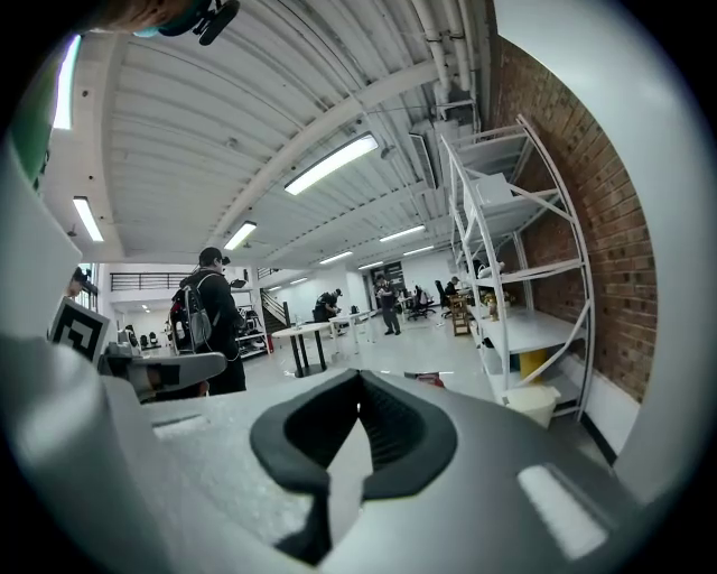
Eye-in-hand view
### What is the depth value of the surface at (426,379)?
103 cm.

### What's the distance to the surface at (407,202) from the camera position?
342 cm.

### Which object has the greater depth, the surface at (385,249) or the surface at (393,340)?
The surface at (385,249).

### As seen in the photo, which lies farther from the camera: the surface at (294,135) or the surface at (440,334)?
The surface at (440,334).

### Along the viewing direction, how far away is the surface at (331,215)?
343 cm.

